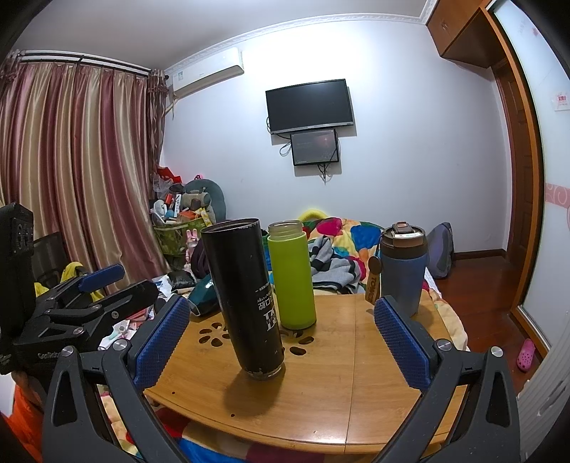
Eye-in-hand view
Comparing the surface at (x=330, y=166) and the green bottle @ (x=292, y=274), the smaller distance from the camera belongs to the green bottle @ (x=292, y=274).
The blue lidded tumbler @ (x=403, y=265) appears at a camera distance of 29cm.
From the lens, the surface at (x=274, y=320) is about 24cm away.
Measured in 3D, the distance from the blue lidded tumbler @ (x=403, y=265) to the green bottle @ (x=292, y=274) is 17cm.
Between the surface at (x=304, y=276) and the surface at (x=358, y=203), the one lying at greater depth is the surface at (x=358, y=203).
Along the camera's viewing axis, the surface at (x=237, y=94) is 184cm out.
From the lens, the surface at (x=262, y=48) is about 162cm away.
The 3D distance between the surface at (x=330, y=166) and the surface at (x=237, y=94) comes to 117cm.
